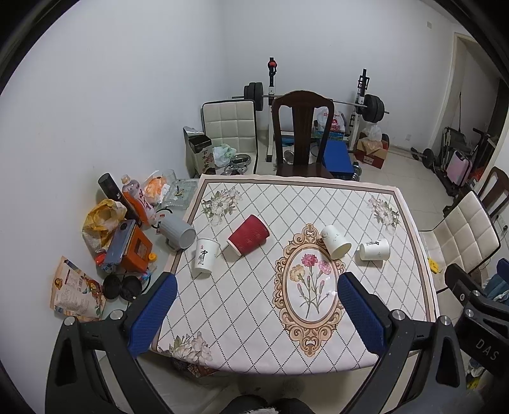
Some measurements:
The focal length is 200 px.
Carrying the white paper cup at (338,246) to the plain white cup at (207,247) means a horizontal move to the left in the frame.
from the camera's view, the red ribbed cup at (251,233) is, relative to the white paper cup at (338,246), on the left.
